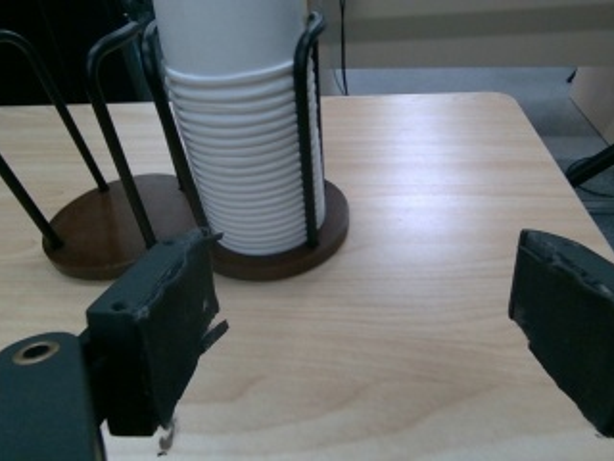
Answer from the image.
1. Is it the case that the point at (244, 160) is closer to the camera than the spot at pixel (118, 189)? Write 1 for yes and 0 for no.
1
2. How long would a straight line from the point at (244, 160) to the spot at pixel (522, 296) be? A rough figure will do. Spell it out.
fifteen centimetres
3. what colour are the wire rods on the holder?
Black
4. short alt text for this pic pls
Gripper facing a cup holder on a table
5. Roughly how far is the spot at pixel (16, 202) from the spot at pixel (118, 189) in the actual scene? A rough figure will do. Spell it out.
ten centimetres
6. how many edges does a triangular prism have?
A triangular prism has nine edges.
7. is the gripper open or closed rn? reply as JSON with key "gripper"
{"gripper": "open"}
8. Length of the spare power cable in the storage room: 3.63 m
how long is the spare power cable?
The spare power cable is 3.63 m long.
